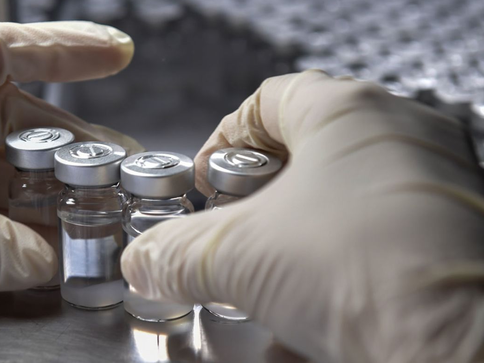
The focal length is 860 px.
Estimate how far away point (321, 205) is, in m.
0.20
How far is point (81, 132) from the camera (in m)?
0.28
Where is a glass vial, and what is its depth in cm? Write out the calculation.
Pixel: (233, 188)
Endpoints: (220, 316), (242, 149)
Span in pixels = sqrt((242 - 220)^2 + (316 - 149)^2) = 168 px
Real span: about 4.7 cm
Depth = focal length * real span / span in pixels = 860 * 4.7 / 168 = 24.1 cm
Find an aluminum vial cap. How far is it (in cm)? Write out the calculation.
Pixel: (158, 174)
Endpoints: (121, 174), (194, 174)
Span in pixels = 194 - 121 = 73 px
Real span: about 2.0 cm
Depth = focal length * real span / span in pixels = 860 * 2.0 / 73 = 23.6 cm
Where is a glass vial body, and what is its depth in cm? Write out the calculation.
Pixel: (90, 245)
Endpoints: (89, 187), (93, 308)
Span in pixels = sqrt((93 - 89)^2 + (308 - 187)^2) = 121 px
Real span: about 3.5 cm
Depth = focal length * real span / span in pixels = 860 * 3.5 / 121 = 24.9 cm
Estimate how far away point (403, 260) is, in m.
0.19
